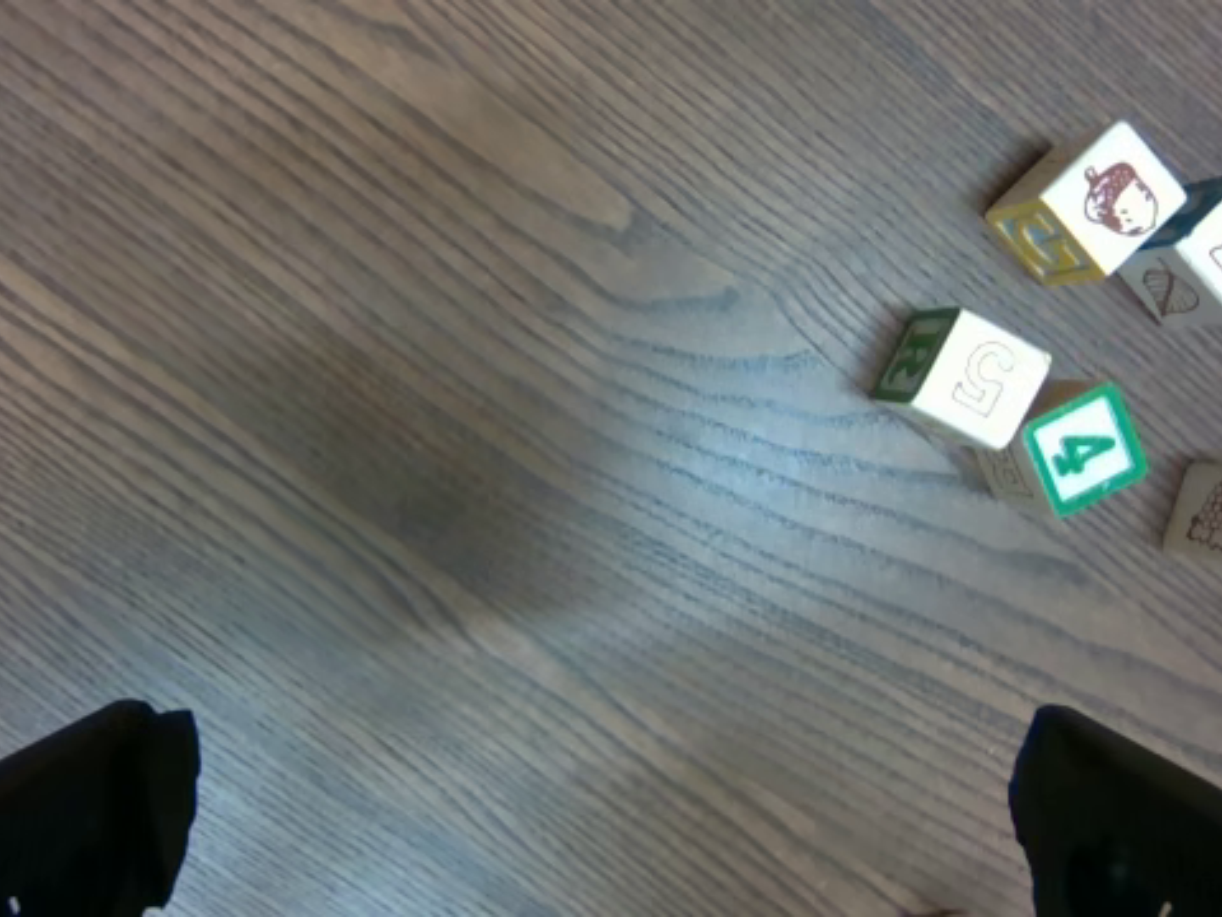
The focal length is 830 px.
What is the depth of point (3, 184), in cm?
23.4
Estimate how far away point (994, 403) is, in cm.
22.6
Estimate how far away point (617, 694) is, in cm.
26.1
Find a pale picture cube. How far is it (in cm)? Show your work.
Pixel: (963, 378)
Edges: (900, 343), (1026, 409)
Apparent size = √((1026 − 900)² + (409 − 343)²) = 142 px
Actual size ≈ 3.9 cm
Distance = focal length × actual size ÷ apparent size = 830 × 3.9 ÷ 142 = 22.8 cm
